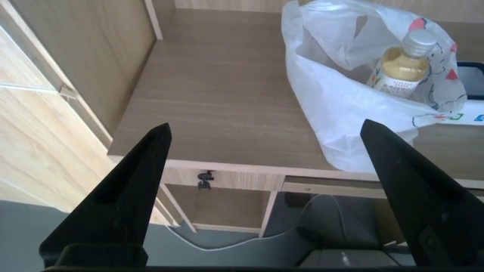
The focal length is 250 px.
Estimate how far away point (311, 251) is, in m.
0.991
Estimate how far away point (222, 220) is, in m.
0.957
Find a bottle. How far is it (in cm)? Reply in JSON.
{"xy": [401, 71], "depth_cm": 36.3}
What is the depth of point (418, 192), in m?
0.089
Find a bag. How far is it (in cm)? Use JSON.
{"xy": [340, 32], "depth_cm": 48.1}
